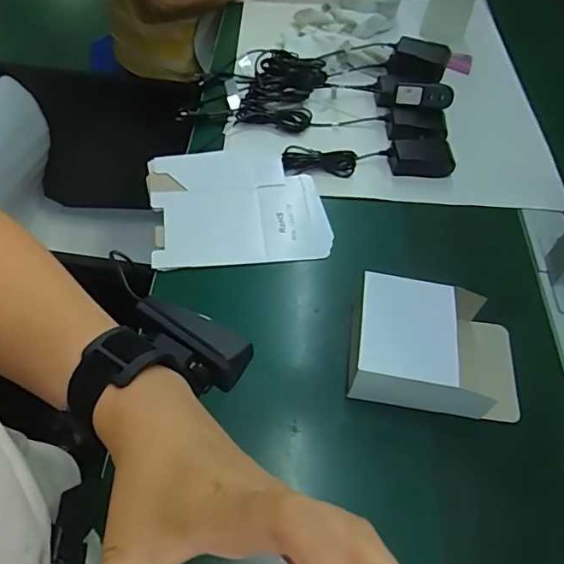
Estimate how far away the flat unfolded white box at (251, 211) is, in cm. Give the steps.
Edge pixels: (151, 207), (319, 195)
Real size ≈ 19.3 cm
Apparent size = √((319 − 151)² + (207 − 195)²) = 168 px
Focal length ≈ 510 px
Depth = focal length × real size / apparent size = 510 × 19.3 / 168 = 58.6 cm
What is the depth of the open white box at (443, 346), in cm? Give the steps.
Edge pixels: (351, 333), (512, 359)
Real size ≈ 14.6 cm
Apparent size = √((512 − 351)² + (359 − 333)²) = 163 px
Depth = focal length × real size / apparent size = 510 × 14.6 / 163 = 45.7 cm
